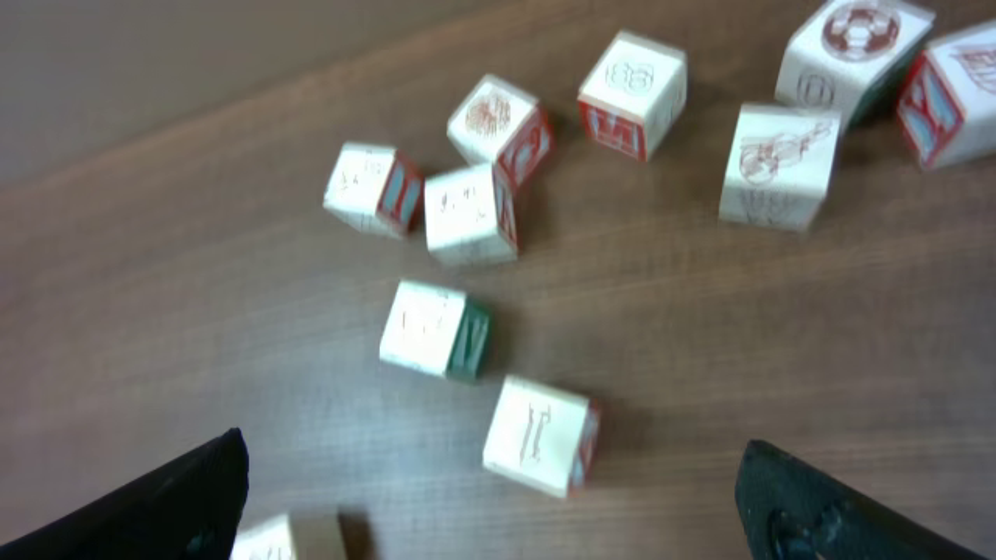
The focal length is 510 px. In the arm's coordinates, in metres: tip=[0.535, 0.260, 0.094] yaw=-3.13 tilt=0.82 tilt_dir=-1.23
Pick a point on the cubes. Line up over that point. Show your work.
Cubes: pixel (537, 436)
Spot straight below the gripper: (568, 460)
Error right in the picture ~ -0.010 m
Error up in the picture ~ 0.008 m
Picture right, in the arm's axes = (cos(yaw), sin(yaw)) = (cos(-3.13), sin(-3.13)) = (-1.000, -0.012)
Picture up, in the arm's axes = (-sin(yaw), cos(yaw)) = (0.012, -1.000)
Move = error right * picture right + error up * picture up = -0.010 * (-1.000, -0.012) + 0.008 * (0.012, -1.000) = (0.010, -0.008) m
New position = tip + move = (0.535, 0.260) + (0.010, -0.008) = (0.545, 0.252) m
Length of the move = sqrt(0.010**2 + (-0.008)**2) = 0.013 m
Lined up already (within 0.02 m)? 0.013 < 0.02, so yes
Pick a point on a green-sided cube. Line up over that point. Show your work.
Green-sided cube: pixel (433, 330)
Spot straight below the gripper: (568, 460)
Error right in the picture ~ -0.048 m
Error up in the picture ~ 0.046 m
Picture right, in the arm's axes = (cos(yaw), sin(yaw)) = (cos(-3.13), sin(-3.13)) = (-1.000, -0.012)
Picture up, in the arm's axes = (-sin(yaw), cos(yaw)) = (0.012, -1.000)
Move = error right * picture right + error up * picture up = -0.048 * (-1.000, -0.012) + 0.046 * (0.012, -1.000) = (0.049, -0.045) m
New position = tip + move = (0.535, 0.260) + (0.049, -0.045) = (0.584, 0.215) m
Length of the move = sqrt(0.049**2 + (-0.045)**2) = 0.067 m
Lined up already (within 0.02 m)? 0.067 >= 0.02, so no
